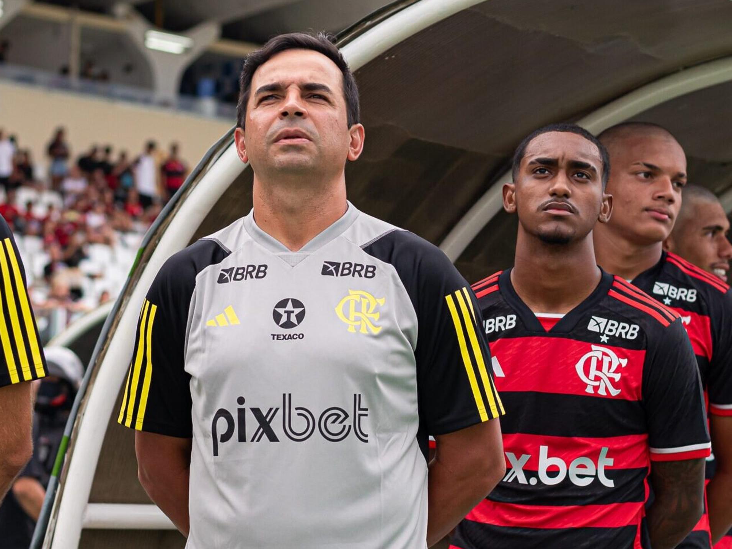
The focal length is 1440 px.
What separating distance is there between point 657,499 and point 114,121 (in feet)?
102

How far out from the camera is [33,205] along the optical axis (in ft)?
93.4

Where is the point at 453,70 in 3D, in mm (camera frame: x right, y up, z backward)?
(313, 730, -5192)

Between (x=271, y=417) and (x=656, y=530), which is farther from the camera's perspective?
(x=656, y=530)

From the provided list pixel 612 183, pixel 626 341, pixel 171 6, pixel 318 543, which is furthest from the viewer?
pixel 171 6

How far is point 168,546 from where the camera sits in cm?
532

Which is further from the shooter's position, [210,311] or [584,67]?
[584,67]

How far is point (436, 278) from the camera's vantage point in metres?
3.45

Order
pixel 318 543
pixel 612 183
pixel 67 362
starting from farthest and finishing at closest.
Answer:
pixel 67 362 > pixel 612 183 > pixel 318 543

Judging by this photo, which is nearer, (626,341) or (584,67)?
(626,341)

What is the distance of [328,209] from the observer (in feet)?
11.5

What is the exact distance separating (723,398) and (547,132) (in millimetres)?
1117

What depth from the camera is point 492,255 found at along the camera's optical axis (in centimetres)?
625

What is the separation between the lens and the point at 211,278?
11.5 ft

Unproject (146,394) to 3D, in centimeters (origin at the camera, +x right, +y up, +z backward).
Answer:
(-55, -30, -358)

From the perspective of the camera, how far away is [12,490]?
779 centimetres

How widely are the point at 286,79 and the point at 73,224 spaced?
23128 millimetres

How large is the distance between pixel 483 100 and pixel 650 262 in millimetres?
945

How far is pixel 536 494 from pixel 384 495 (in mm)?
1103

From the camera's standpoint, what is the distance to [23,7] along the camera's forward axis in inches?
1386

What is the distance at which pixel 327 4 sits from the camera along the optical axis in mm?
37164

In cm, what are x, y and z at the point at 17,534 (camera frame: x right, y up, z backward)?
(-185, -138, -760)

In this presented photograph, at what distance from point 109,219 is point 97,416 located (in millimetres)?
24349
